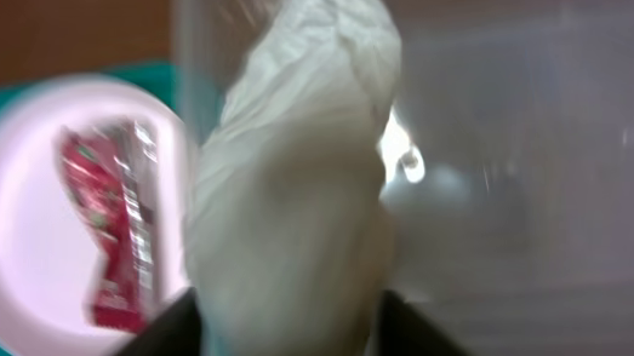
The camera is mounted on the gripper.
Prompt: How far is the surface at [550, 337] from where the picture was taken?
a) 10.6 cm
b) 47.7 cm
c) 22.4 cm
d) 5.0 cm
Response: c) 22.4 cm

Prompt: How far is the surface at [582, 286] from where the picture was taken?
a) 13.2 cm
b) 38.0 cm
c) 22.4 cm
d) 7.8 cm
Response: c) 22.4 cm

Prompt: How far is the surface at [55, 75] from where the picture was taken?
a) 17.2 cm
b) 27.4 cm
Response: b) 27.4 cm

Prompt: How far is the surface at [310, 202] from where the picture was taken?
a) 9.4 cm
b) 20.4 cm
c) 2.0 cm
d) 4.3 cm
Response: a) 9.4 cm

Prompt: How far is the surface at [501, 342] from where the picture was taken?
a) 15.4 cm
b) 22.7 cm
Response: b) 22.7 cm

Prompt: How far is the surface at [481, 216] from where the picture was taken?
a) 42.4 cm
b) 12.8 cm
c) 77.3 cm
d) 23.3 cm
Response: d) 23.3 cm

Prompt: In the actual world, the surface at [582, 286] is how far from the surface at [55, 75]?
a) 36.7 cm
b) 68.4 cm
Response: a) 36.7 cm

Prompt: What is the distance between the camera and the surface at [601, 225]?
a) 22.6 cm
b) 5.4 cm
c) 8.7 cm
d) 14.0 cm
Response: a) 22.6 cm

